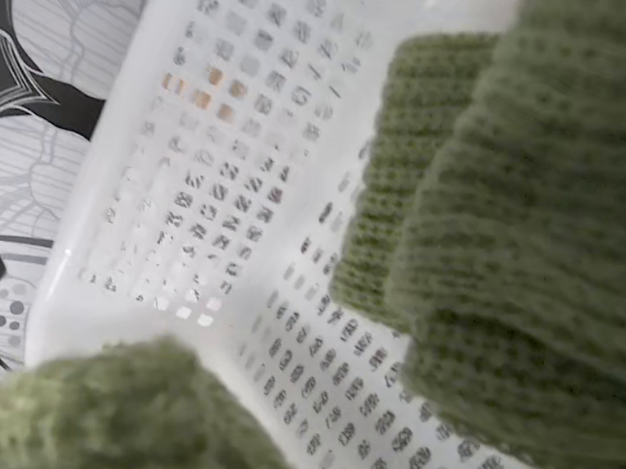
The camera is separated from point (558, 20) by 15 centimetres.
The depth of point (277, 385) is 28 centimetres.
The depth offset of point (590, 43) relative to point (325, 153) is -16 centimetres.
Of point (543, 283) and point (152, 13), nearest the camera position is point (543, 283).
